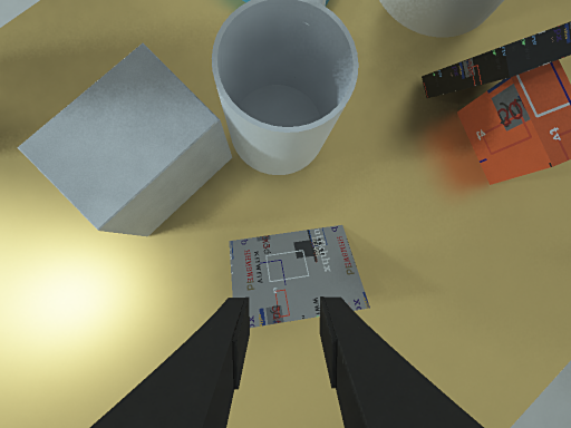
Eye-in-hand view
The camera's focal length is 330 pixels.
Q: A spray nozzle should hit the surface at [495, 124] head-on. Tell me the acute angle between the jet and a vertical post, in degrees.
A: 90 degrees
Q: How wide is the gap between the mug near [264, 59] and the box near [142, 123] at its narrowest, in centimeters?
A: 0.6 cm
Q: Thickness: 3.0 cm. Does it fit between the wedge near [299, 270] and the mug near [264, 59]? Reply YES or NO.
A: YES
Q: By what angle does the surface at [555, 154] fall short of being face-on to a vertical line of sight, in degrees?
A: 0 degrees
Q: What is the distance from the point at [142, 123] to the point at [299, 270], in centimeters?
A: 14.7 cm
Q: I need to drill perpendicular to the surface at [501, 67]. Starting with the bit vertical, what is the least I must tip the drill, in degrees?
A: 89 degrees
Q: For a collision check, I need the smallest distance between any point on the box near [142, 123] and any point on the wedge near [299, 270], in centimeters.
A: 4.8 cm
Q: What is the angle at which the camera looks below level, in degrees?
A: 83 degrees
